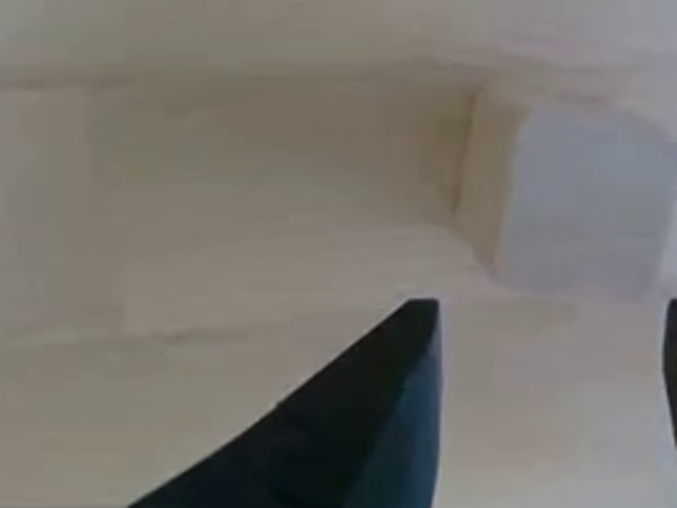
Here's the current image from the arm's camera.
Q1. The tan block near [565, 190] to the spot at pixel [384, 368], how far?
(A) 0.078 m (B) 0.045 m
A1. (A)

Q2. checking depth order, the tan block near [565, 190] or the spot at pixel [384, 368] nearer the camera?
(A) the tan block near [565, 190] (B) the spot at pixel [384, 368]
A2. (B)

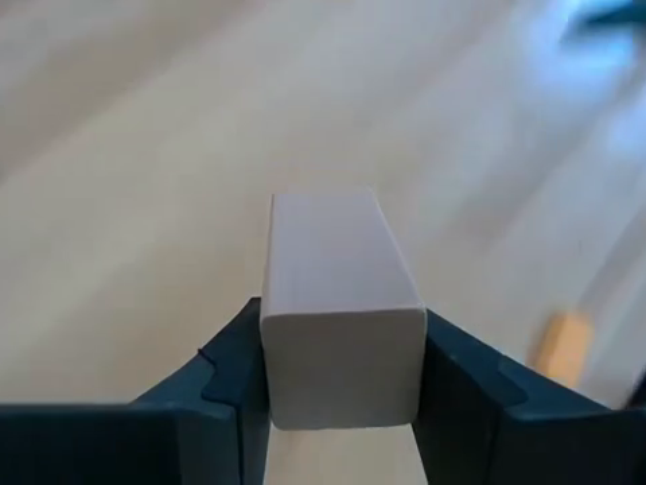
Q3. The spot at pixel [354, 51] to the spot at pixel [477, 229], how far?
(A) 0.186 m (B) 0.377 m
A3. (A)

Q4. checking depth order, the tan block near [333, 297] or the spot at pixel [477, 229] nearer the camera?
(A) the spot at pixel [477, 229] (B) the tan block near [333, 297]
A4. (B)

